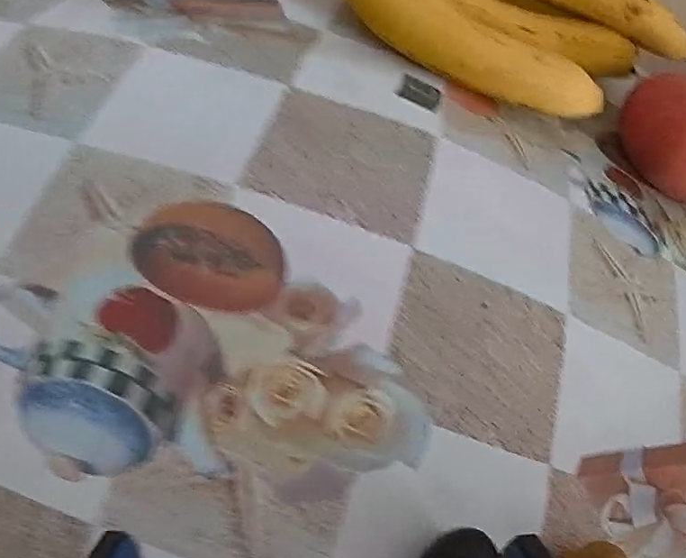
(1) Say the depth of the surface at (x=321, y=361). Report lengths in cm. Leave out the unit.
Solution: 16.9
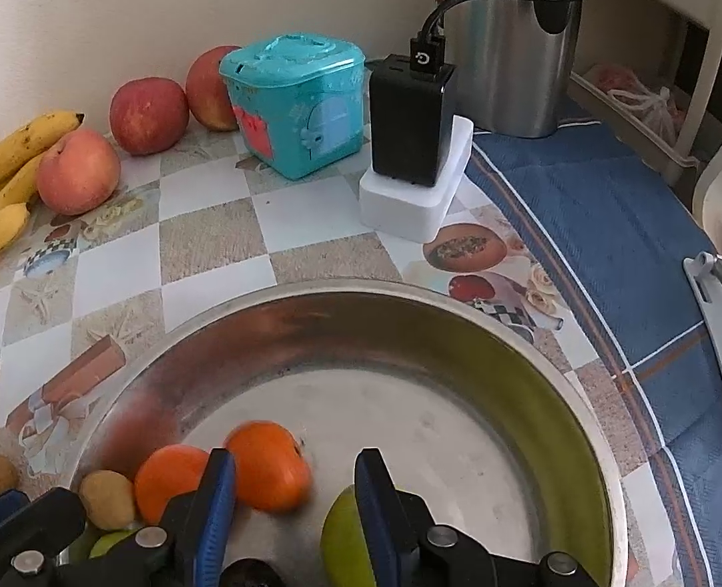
(2) Say the depth of the surface at (x=319, y=184). Report lengths in cm. Leave out the unit.
Solution: 27.5
